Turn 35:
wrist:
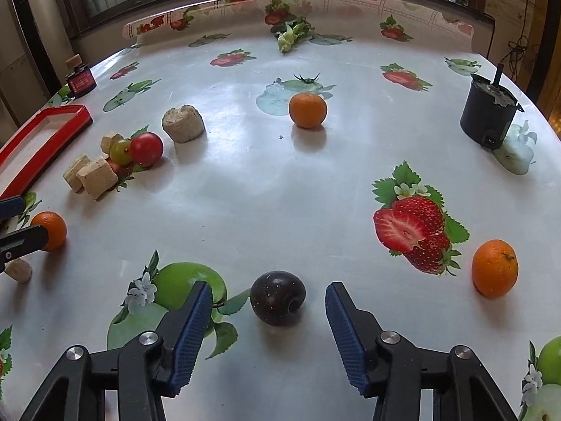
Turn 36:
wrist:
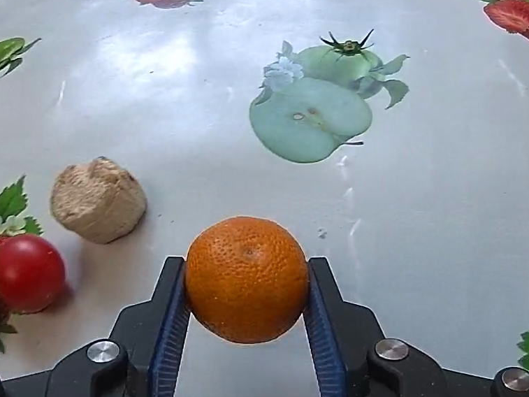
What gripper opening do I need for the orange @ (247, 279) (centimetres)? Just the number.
3.1
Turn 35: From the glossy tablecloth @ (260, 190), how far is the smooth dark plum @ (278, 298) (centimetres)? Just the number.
9.1
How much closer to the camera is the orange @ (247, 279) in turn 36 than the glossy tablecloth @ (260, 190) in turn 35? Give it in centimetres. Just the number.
8.9
